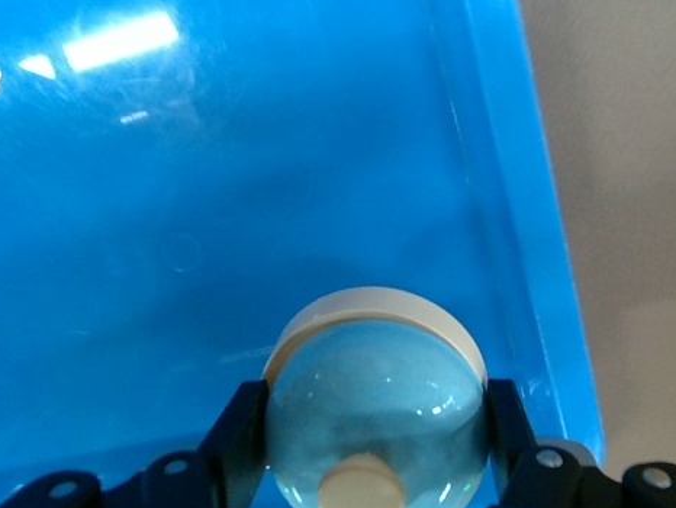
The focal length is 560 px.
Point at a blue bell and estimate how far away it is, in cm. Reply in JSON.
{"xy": [370, 450], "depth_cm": 12.6}
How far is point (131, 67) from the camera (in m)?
0.192
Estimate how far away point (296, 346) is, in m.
0.149
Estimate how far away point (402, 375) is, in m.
0.131
